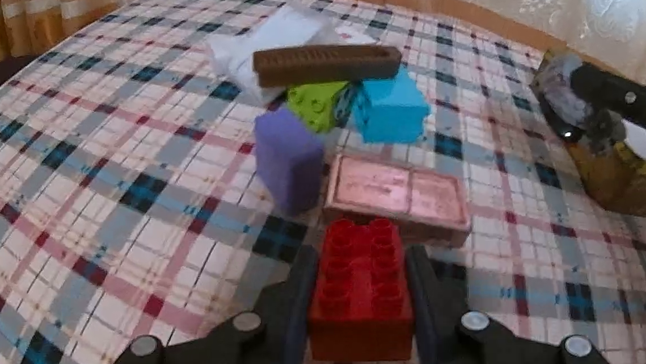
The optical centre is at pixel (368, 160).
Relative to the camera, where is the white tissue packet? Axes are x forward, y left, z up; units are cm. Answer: (23.4, 5.1, 10.2)
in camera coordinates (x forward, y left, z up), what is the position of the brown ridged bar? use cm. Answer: (20.5, 2.1, 6.4)
